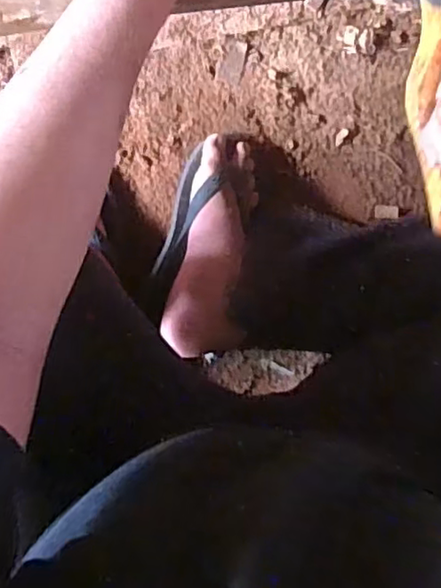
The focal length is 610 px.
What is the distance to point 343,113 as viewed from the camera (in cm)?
74.0

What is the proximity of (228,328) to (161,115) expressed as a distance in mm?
267

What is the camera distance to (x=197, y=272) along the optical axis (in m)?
0.67

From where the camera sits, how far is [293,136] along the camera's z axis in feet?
2.42

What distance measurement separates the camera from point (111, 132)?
12.67 inches

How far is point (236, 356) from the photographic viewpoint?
792 millimetres

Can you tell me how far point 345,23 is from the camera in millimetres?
717

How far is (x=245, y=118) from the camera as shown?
727 mm

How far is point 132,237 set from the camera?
75.1cm

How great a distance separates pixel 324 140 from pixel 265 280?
21.2 centimetres

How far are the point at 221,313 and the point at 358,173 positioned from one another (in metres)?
0.26

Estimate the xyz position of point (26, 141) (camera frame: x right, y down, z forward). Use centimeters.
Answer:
(-9.5, -7.4, 28.4)

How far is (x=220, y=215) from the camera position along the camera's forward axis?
2.219 feet

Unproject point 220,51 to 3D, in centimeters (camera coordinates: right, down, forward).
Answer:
(0.2, -29.8, 70.7)

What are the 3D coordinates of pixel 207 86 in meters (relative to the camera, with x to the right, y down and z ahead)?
(-0.015, -0.255, 0.718)
